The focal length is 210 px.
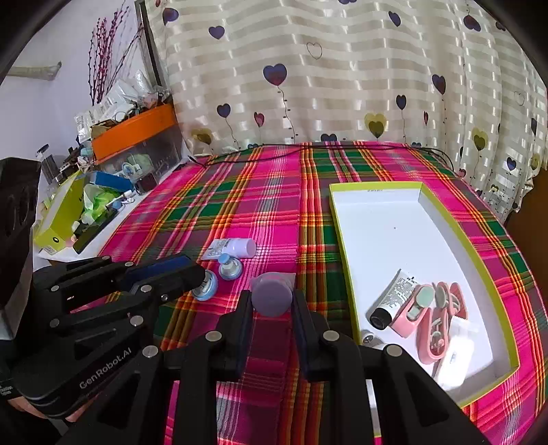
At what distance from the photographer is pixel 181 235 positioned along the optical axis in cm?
30.8

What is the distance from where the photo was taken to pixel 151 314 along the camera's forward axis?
0.093 m

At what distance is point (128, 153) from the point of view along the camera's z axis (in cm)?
48.1

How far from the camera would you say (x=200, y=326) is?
0.188 metres

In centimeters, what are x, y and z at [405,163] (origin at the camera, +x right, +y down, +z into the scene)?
(29.3, -17.0, 37.3)

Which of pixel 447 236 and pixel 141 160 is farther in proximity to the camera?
pixel 141 160

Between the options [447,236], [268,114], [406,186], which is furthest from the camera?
[268,114]

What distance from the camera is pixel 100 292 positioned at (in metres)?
0.107

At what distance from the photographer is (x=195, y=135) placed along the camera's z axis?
550 millimetres

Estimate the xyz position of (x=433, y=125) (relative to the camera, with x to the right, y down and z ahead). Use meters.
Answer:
(0.508, -0.361, 0.437)

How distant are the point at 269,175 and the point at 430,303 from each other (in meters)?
0.354

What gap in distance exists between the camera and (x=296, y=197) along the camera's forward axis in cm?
32.7

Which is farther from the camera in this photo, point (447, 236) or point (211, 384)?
point (447, 236)

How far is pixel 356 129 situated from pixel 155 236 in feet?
1.840

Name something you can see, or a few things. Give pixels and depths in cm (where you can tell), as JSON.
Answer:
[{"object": "orange bin", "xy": [134, 130], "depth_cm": 42.0}, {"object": "yellow-rimmed white box", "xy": [343, 240]}, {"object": "lilac tube", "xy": [272, 294], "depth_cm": 11.3}, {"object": "black cable", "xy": [308, 147]}]

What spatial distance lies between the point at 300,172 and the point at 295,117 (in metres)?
0.238

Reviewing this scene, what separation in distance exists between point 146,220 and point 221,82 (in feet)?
1.412

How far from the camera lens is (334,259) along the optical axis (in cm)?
22.2
